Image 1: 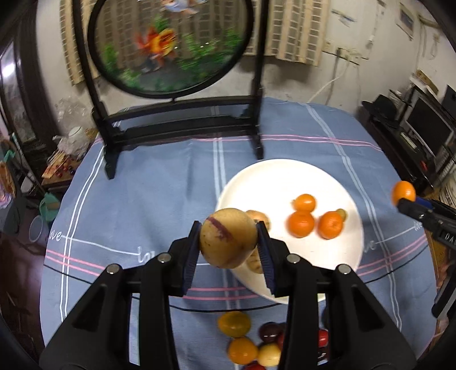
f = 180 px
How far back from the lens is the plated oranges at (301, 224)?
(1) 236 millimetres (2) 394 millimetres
(1)
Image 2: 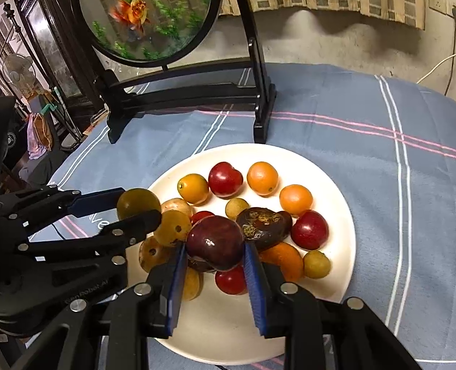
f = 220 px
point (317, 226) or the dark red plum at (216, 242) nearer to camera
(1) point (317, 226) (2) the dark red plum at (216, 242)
(2)
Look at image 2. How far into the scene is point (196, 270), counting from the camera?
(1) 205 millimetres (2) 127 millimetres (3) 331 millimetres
(1)
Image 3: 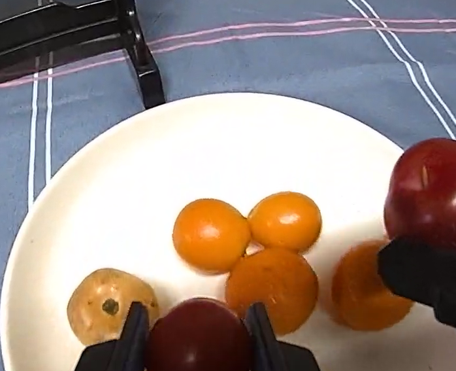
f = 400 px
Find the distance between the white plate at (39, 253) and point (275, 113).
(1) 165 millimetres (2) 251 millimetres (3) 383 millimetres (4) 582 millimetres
(1)
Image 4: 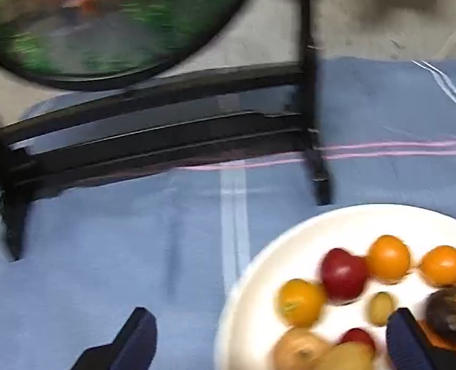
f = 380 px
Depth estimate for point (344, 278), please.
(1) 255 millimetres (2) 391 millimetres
(1)
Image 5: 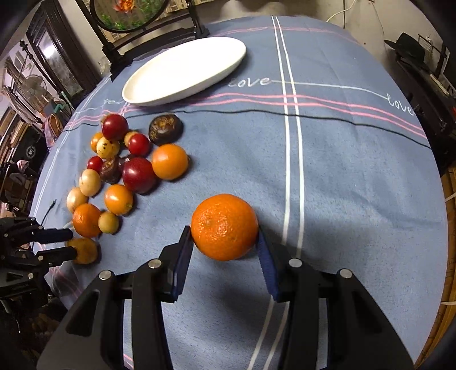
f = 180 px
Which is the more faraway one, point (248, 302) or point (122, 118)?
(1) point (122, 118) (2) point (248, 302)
(1)
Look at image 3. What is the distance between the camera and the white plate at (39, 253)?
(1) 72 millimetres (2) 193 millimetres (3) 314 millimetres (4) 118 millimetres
(2)
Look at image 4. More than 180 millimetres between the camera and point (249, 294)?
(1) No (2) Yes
(2)
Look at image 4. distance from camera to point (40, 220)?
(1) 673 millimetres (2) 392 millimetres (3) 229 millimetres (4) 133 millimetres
(2)
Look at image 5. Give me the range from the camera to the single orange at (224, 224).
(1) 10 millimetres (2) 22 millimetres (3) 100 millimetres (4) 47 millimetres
(3)
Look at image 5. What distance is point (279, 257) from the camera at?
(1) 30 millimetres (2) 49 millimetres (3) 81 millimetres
(3)
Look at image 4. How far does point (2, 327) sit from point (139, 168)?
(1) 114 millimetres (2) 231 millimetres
(2)
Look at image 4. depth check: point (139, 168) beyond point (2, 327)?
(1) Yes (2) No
(1)
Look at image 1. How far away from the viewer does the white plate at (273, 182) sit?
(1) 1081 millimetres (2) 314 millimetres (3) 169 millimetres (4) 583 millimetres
(2)
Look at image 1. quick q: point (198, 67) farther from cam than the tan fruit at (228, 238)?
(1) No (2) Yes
(2)
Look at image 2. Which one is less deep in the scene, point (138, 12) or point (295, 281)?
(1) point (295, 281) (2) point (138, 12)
(1)
